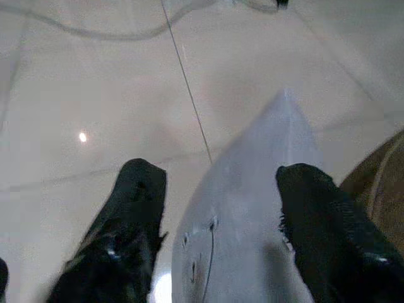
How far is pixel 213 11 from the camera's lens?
1.027 meters

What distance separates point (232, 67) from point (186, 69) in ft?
0.509

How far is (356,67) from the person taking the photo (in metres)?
0.865

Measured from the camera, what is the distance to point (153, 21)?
985 mm

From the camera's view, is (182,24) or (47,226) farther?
(182,24)

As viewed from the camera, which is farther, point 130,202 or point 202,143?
point 202,143

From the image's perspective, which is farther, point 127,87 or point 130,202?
point 127,87

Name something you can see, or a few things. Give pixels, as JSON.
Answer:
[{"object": "grey fabric", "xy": [253, 208]}]

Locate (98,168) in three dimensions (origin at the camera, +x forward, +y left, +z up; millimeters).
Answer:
(659, 266, -50)

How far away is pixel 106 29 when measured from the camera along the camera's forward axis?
95.4cm

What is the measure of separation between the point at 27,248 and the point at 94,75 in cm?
53.4

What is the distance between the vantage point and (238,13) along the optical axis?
1020mm

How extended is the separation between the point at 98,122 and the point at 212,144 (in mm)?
339

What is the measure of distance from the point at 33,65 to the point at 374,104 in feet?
3.628

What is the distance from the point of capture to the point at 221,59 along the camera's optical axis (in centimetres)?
87.5

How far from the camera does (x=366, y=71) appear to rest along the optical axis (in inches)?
33.81

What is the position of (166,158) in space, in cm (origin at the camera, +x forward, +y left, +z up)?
(67.6, 9.5, -2.5)

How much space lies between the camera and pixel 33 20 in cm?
98.4
